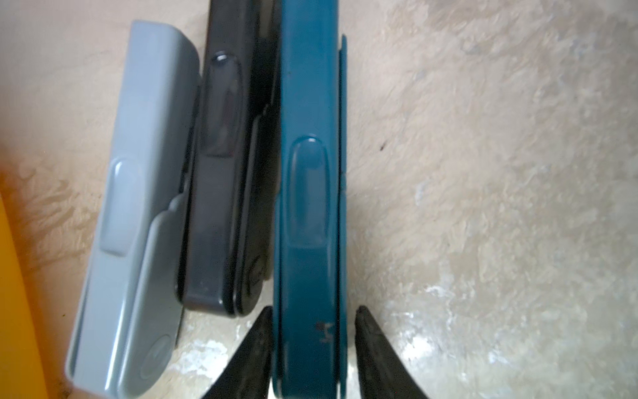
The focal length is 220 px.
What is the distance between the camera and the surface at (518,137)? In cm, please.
About 10.2 cm.

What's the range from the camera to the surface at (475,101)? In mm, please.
About 105 mm.

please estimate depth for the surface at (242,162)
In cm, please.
Around 8.1 cm.

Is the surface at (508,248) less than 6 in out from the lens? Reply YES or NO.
YES.

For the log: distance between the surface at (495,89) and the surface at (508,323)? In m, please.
0.099 m

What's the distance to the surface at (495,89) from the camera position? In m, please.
Around 0.104 m.

